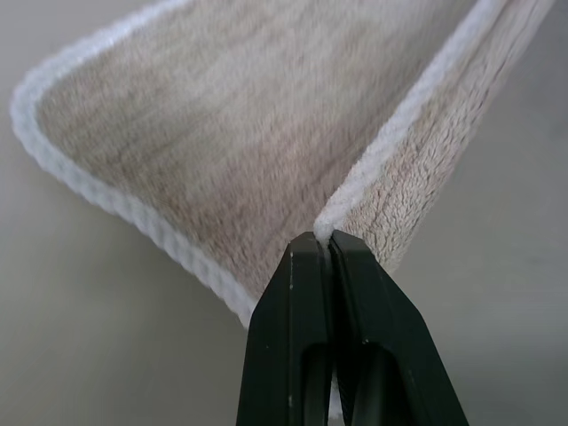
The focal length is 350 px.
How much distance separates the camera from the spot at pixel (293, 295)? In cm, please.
6.6 cm, roughly.

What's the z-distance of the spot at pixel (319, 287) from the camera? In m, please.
About 0.069 m from the camera.

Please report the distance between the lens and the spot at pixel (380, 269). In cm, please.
Close to 7.3 cm.

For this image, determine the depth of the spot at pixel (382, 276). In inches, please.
That's 2.8 in.

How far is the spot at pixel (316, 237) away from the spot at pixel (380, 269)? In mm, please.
It comes to 22 mm.

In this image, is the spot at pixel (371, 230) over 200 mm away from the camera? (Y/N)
N

